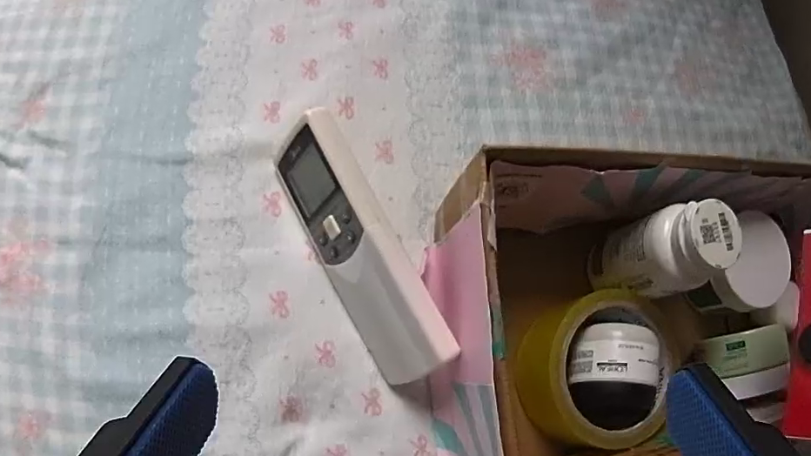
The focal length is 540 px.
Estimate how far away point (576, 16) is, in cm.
41.8
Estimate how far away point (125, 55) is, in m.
0.312
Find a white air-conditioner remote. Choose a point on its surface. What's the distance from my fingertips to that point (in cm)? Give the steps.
Where the fingertips would meet: at (442, 351), depth ≈ 13.1 cm
White air-conditioner remote: at (387, 302), depth ≈ 27.6 cm
Ahead = object depth − fingertip depth = 27.6 − 13.1 = 14.5 cm
Right of the fingertips ≈ -2.9 cm
Down from the fingertips ≈ 1.2 cm
Straight-line distance = √(ahead² + right² + down²) = √(14.5² + (-2.9)² + 1.2²) = 14.8 cm
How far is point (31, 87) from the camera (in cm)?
28.5
